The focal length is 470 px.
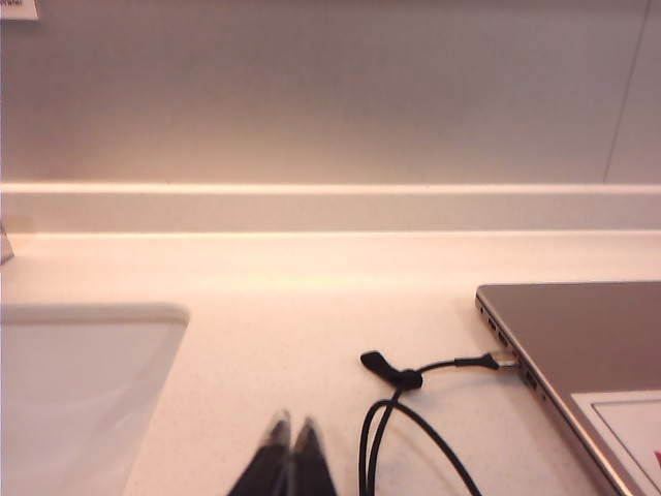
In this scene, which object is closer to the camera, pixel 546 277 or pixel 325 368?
pixel 325 368

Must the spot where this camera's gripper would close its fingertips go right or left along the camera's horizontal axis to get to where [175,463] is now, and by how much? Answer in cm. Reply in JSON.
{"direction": "left", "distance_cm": 7.4}

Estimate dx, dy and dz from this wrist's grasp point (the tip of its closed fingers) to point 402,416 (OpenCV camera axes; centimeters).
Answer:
(4.6, 5.9, 17.6)

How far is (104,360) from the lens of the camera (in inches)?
12.66

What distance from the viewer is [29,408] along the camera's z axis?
0.277m

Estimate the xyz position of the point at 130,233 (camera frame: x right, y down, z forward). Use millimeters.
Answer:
(-227, -18, 512)

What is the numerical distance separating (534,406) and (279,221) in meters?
0.325

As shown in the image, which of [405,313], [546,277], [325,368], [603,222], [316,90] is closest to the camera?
[325,368]

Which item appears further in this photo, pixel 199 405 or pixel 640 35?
pixel 640 35

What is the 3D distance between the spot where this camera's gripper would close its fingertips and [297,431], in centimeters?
17.7

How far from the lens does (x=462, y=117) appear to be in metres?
0.500

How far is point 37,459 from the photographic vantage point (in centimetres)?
24.3

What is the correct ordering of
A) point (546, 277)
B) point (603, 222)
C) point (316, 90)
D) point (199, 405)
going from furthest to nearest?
point (603, 222) → point (316, 90) → point (546, 277) → point (199, 405)

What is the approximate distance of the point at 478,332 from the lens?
355 mm

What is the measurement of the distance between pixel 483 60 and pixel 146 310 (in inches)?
15.66

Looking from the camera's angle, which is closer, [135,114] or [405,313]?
[405,313]

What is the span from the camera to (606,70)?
491mm

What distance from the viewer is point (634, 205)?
54.6 cm

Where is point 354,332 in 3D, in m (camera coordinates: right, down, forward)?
(0.012, 0.062, 0.351)

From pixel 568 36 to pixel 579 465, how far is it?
0.413m

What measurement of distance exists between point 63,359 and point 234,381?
125 mm

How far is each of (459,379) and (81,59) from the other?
0.440 metres

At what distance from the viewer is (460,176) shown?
0.529 m

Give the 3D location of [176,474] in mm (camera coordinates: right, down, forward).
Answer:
(-80, 111, 232)

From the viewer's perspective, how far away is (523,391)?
294 millimetres

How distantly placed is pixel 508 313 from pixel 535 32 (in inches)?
11.87

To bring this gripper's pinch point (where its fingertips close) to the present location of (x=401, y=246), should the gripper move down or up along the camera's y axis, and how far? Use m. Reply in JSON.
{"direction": "up", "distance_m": 0.041}
